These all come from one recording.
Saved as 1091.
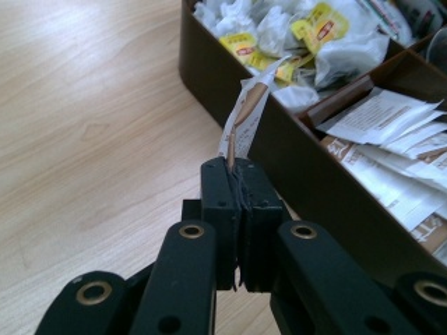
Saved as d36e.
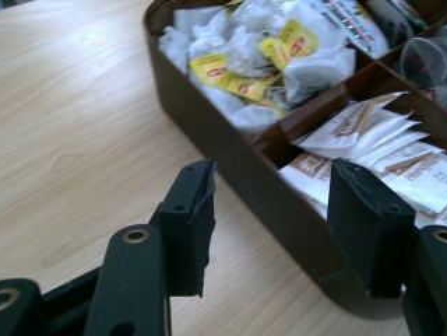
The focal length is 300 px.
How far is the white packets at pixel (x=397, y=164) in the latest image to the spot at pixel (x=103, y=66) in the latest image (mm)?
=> 240
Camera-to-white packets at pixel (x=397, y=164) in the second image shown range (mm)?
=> 176
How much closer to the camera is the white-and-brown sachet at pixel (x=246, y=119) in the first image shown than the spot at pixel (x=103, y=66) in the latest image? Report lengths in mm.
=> 122
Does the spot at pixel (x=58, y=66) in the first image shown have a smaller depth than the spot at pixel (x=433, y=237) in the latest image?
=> no
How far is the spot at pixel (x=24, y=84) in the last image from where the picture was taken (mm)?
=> 250
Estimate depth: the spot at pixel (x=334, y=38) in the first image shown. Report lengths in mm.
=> 227
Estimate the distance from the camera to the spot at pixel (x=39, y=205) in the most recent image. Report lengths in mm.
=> 199
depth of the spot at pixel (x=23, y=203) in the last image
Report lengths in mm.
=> 199
